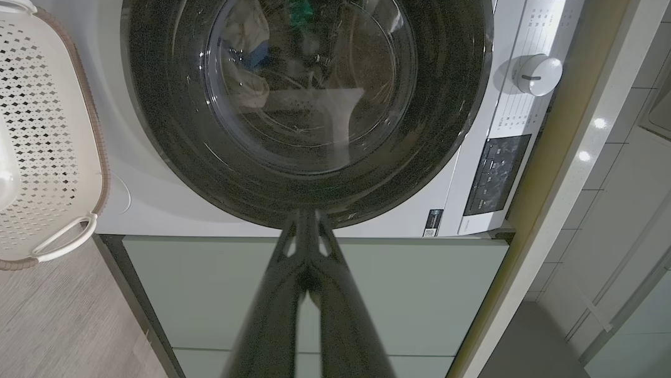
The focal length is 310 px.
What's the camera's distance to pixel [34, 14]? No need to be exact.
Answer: approximately 12 in
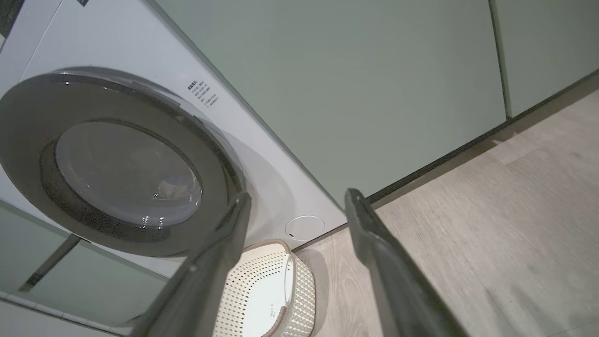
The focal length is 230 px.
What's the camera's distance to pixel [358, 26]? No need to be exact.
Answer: approximately 14 in
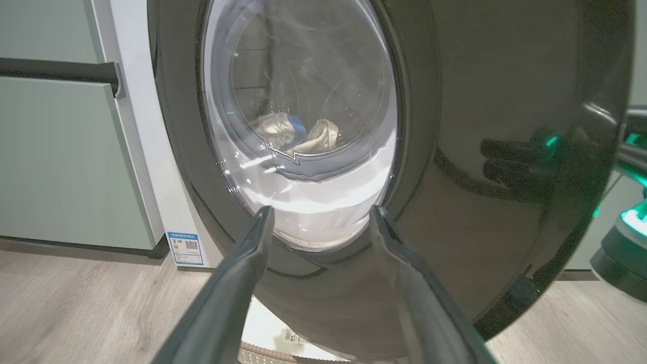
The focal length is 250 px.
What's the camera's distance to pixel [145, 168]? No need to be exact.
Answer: approximately 18 in
